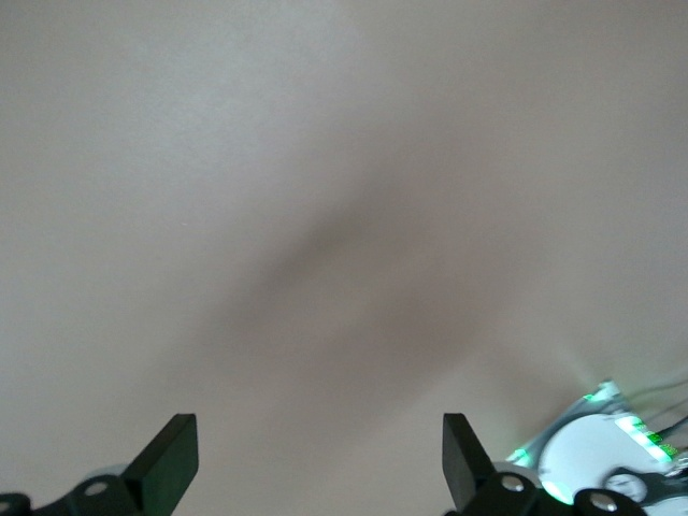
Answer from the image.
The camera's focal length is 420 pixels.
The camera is 46cm above the table.
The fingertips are 32cm off the table.
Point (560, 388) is 0cm above the table.
